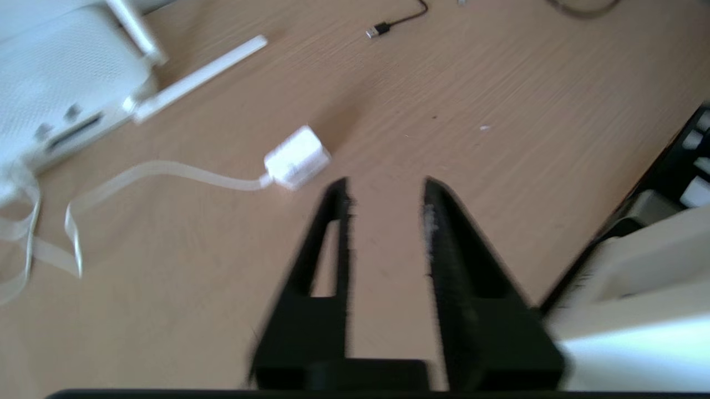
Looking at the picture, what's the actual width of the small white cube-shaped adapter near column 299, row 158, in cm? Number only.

6

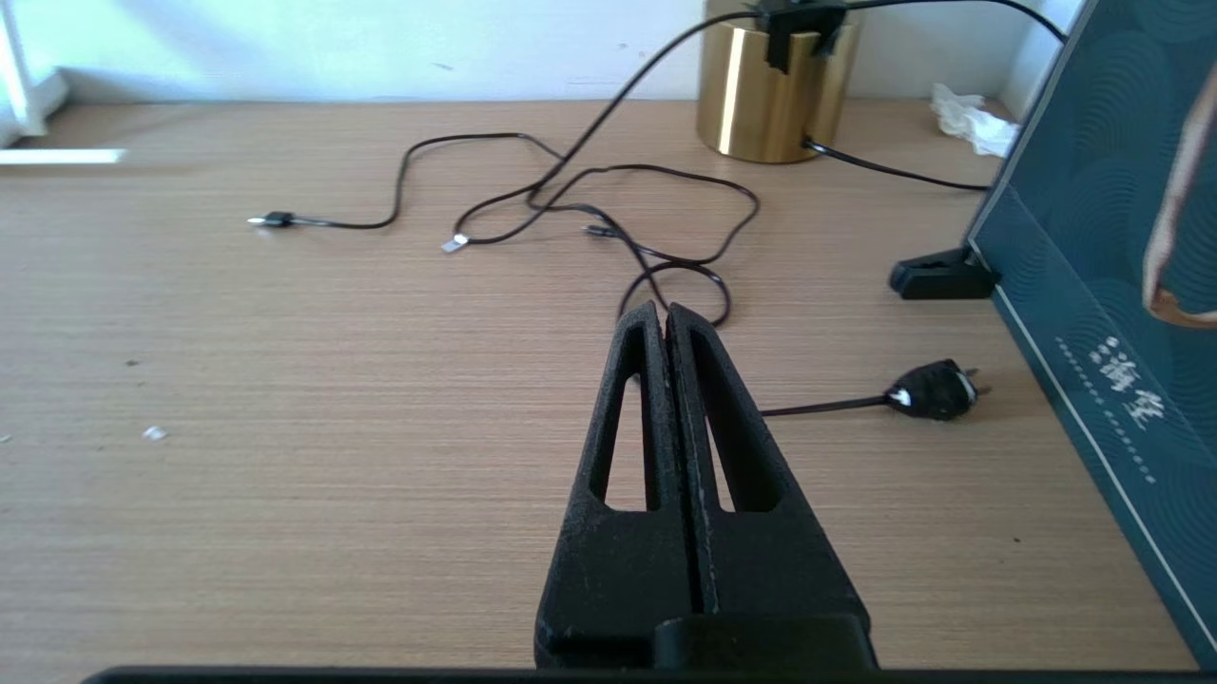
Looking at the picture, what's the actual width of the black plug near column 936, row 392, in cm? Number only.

3

